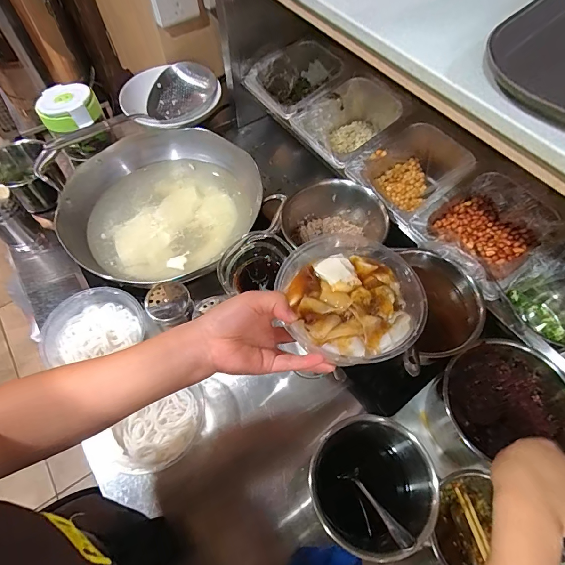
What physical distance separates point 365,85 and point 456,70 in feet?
1.552

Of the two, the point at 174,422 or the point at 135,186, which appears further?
the point at 135,186

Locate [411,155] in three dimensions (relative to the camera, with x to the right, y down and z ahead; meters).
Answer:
(0.244, -0.240, 0.709)

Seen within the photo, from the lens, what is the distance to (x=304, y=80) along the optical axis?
84.7cm

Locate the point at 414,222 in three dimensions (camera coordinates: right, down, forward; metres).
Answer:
(0.202, -0.092, 0.576)

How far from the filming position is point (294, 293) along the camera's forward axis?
395mm

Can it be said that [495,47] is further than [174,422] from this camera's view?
No

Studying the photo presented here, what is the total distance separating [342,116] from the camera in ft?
2.555

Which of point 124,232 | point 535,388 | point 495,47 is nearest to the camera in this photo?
point 495,47

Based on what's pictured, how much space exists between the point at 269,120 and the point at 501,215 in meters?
0.565

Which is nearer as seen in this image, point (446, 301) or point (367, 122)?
point (446, 301)

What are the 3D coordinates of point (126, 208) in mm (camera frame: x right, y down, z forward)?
(-309, -146, 746)

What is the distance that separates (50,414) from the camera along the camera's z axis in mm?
316

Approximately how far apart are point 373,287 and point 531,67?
23.1 cm

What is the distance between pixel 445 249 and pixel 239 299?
0.330m

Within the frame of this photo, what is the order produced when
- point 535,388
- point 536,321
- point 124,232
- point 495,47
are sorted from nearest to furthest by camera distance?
point 495,47 → point 535,388 → point 536,321 → point 124,232

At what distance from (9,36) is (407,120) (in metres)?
1.486

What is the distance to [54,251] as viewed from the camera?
73.0 centimetres

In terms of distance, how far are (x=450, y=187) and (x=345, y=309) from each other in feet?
1.140

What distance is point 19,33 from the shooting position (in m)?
1.494

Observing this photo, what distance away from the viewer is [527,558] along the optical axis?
0.275m

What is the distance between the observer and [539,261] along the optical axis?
0.510 metres

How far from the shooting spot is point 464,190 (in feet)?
1.935
